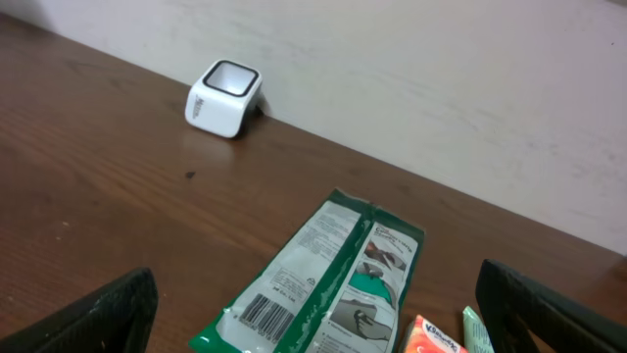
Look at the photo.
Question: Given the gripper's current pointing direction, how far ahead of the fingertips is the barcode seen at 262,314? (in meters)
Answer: 0.11 meters forward.

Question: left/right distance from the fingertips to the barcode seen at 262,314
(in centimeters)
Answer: Close to 4 centimeters to the left.

